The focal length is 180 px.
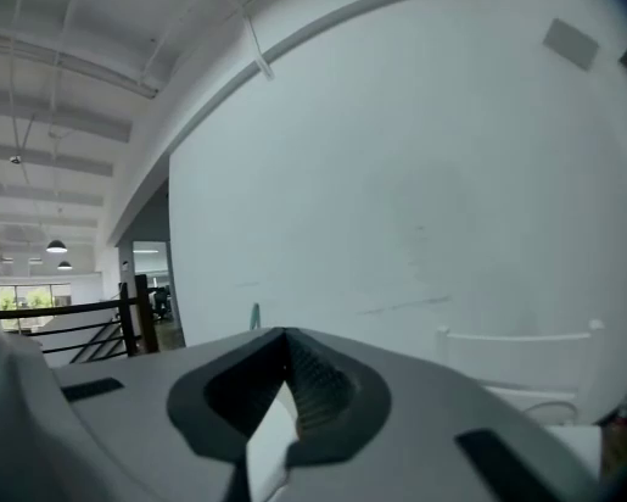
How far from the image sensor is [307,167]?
0.617m

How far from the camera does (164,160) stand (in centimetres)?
114.1

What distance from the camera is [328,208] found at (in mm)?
592

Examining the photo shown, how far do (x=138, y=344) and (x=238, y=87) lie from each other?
295.1cm

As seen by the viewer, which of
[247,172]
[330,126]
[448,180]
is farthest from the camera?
[247,172]

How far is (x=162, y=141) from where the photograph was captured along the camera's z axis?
108.7 centimetres

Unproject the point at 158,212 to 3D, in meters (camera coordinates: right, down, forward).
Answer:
(-2.998, -0.717, 2.798)

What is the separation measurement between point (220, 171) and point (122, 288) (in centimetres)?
295.8

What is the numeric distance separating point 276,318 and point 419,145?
29.89 inches

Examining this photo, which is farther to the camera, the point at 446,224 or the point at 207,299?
the point at 207,299

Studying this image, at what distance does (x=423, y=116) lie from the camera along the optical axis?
0.452 m

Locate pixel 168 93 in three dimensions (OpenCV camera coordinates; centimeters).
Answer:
(-143.8, -161.8, 114.0)

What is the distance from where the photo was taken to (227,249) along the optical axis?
0.788m

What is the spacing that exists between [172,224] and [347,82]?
4.236 ft

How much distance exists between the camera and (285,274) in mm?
664

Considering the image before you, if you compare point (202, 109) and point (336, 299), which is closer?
point (336, 299)

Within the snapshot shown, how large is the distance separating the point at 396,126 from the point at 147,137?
234.8 centimetres

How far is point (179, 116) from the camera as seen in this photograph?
97.2 centimetres

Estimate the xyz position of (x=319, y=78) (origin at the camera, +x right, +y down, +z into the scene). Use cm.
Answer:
(4.8, -69.9, 57.7)

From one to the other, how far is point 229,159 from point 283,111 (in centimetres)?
34.8

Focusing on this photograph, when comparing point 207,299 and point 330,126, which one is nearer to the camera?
point 330,126

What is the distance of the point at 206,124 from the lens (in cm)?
87.9

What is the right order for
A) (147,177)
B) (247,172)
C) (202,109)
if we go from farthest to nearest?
(147,177), (202,109), (247,172)
